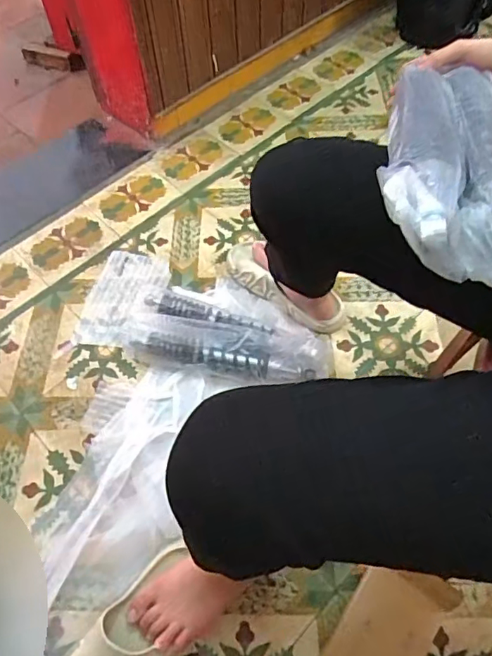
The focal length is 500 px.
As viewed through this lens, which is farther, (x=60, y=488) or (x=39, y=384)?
(x=39, y=384)

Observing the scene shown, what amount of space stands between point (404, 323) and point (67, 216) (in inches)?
31.34

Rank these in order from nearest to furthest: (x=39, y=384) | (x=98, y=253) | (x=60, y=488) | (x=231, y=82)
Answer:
1. (x=60, y=488)
2. (x=39, y=384)
3. (x=98, y=253)
4. (x=231, y=82)

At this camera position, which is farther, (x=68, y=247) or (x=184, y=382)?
(x=68, y=247)

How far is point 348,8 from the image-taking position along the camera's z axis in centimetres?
149.5

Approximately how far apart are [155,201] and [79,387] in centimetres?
49.1

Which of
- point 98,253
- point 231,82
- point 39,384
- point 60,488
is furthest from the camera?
point 231,82

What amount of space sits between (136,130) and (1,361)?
665 millimetres

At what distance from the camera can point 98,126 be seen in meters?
1.26

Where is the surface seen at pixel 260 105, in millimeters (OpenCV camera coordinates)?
(39, -622, 1368)

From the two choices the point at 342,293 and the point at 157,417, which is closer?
the point at 157,417

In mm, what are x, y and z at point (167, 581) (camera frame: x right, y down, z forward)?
(-115, 365, 753)

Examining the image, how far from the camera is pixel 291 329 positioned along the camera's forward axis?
38.89 inches

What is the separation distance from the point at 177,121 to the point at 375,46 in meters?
0.72

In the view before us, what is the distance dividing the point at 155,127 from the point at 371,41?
2.543ft

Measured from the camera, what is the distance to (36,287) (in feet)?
3.54

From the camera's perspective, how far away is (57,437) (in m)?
0.91

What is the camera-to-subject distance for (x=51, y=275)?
3.594 ft

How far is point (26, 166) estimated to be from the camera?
1122 mm

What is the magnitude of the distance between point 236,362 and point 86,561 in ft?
1.32

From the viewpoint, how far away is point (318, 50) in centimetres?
150.3

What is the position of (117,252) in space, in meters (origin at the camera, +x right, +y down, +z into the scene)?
(-0.287, -0.170, 1.113)

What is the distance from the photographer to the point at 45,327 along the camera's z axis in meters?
1.03
